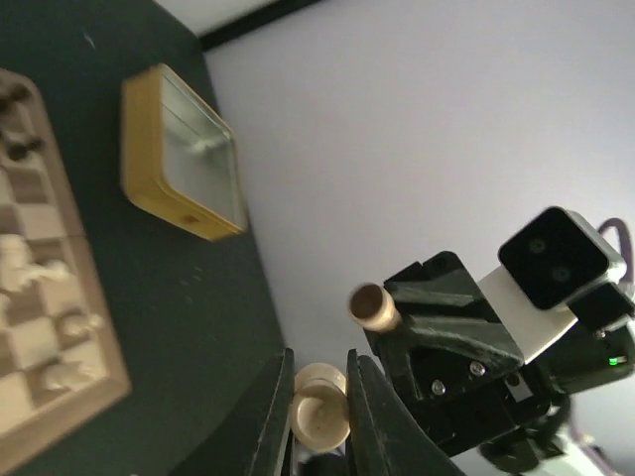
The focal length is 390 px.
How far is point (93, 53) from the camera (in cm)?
45.3
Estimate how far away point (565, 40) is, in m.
0.650
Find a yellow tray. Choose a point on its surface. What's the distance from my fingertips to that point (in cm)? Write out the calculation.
Where the fingertips would meet: at (321, 374), depth ≈ 9.6 cm
Yellow tray: at (139, 149), depth ≈ 44.7 cm
Forward = object depth - fingertip depth = 44.7 - 9.6 = 35.1 cm
Right of the fingertips ≈ -20.8 cm
Down from the fingertips ≈ -13.8 cm
Distance = √(forward² + right² + down²) = √(35.1² + (-20.8)² + (-13.8)²) = 43.1 cm
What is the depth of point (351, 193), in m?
0.755
